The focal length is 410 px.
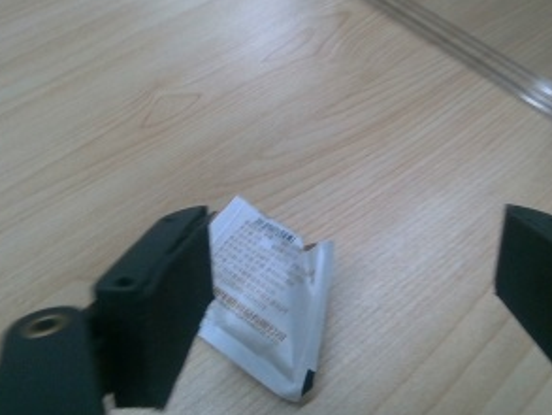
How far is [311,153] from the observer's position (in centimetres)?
17.7

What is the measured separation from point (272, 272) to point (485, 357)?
76 mm

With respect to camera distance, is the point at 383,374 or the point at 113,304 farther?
the point at 383,374

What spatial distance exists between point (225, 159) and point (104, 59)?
97mm

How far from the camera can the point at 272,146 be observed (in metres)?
0.181

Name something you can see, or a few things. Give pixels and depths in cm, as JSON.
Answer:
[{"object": "small white packet", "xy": [264, 293], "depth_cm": 13.8}]

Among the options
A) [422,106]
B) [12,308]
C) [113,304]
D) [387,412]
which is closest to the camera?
[113,304]

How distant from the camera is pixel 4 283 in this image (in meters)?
0.157

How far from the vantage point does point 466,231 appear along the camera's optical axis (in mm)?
152

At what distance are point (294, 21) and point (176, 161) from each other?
0.109 m

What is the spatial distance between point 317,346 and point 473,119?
0.418 ft

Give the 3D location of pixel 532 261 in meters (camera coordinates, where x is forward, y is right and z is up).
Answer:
(0.080, 0.053, -0.011)

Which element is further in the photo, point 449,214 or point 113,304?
point 449,214

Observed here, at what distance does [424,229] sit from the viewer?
15.4 cm

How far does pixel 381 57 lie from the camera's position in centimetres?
20.7

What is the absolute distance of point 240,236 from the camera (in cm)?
15.4

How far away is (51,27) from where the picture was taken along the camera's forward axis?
0.237 metres

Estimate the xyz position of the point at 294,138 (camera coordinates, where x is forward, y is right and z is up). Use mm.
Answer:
(183, 9, 31)
